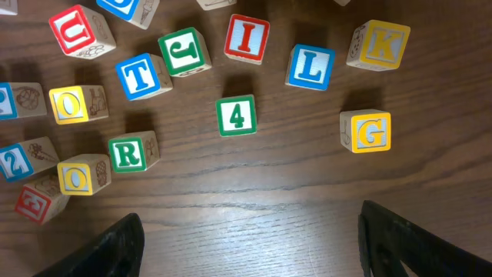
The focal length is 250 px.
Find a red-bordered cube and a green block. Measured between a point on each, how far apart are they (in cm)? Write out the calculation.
Red-bordered cube: at (248, 31), depth ≈ 18.5 cm
Green block: at (236, 111), depth ≈ 19.8 cm
Difference in the image plane ≈ 5.9 cm
Depth difference = 19.8 − 18.5 = 1.3 cm
Total distance = √(difference in the image plane² + depth difference²) = √(5.9² + 1.3²) = 6.0 cm
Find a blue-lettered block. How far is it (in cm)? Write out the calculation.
Position in the image: (311, 61)
Edge pixels: (289, 63), (331, 71)
Apparent span = √((331 − 289)² + (71 − 63)²) = 43 px
Actual span ≈ 3.2 cm
Depth = focal length × actual span ÷ apparent span = 250 × 3.2 ÷ 43 = 18.6 cm
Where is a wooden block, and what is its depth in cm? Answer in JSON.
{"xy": [380, 38], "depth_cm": 17.9}
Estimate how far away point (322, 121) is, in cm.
22.5
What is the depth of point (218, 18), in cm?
21.3
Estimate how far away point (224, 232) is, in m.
0.253
